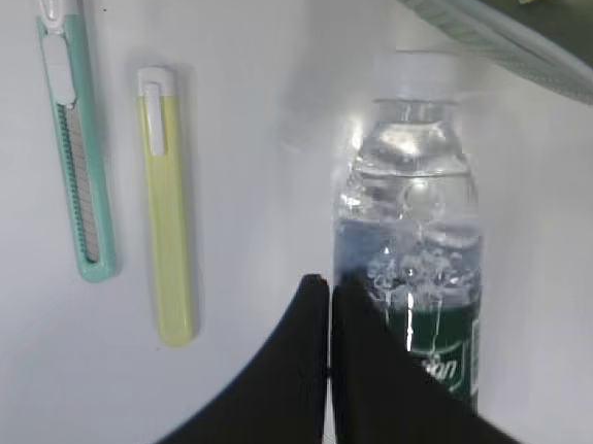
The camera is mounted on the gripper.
Q: In the camera image, which side of the hand is the teal knife seen at <75, 131> on: right or left?
A: left
Q: To reach the teal knife seen at <75, 131>, does the yellow knife seen at <167, 204> need to go left or right, judging by the image?
A: left
Q: Within the camera frame, is the teal knife seen at <75, 131> situated up or down from the yellow knife seen at <167, 204>?
A: up
